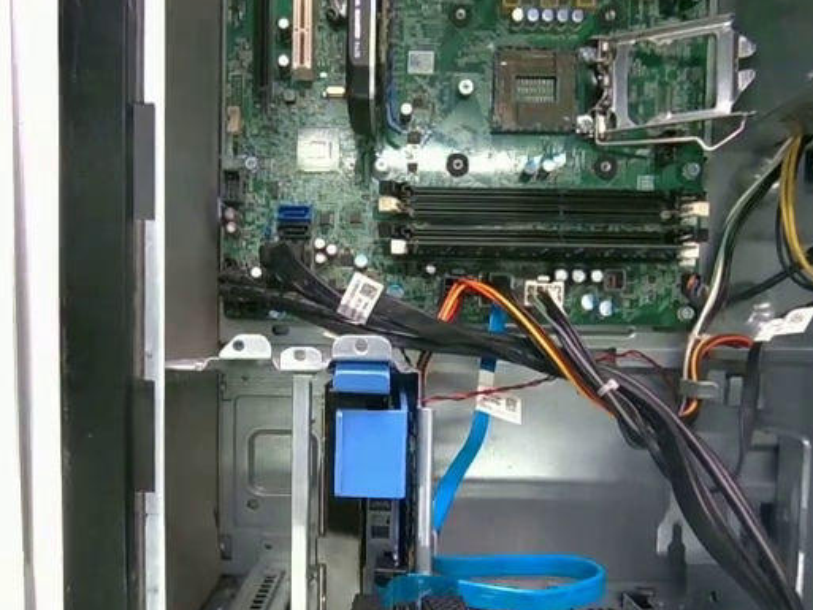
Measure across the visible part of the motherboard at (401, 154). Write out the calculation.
True span ≈ 24.6 cm
Edges: (223, 150), (703, 162)
Span in the image = √((703 − 223)² + (162 − 150)²) = 480 px
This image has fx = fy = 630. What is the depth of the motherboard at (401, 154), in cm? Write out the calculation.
Distance from the camera = focal length × true span ÷ span in the image = 630 × 24.6 ÷ 480 = 32.3 cm
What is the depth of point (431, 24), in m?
0.32
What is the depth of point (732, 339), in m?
0.29
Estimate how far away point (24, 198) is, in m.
0.35
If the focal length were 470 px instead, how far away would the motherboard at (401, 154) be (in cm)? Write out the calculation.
Distance from the camera = focal length × true span ÷ span in the image = 470 × 24.6 ÷ 480 = 24.1 cm
